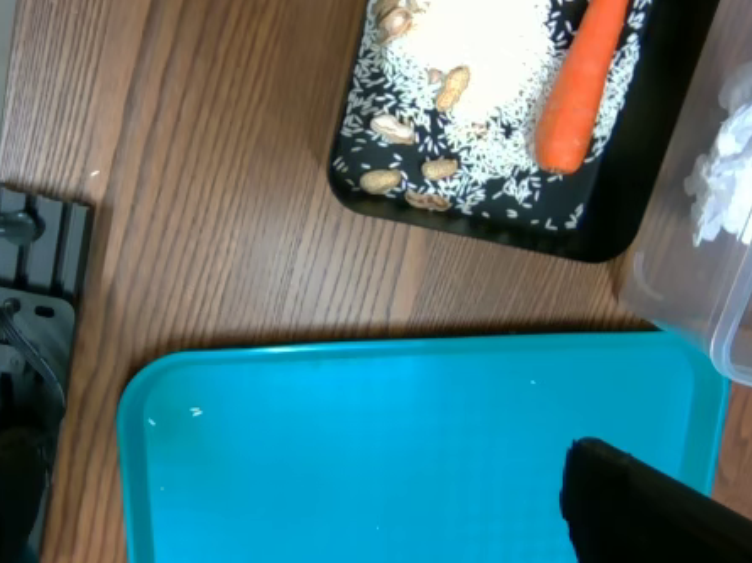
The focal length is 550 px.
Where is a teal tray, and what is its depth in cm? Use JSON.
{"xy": [354, 455], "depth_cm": 37.7}
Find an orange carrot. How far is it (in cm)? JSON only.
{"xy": [566, 122], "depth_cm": 31.0}
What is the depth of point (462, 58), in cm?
31.8
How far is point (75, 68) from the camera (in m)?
0.305
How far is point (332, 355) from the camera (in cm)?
35.7
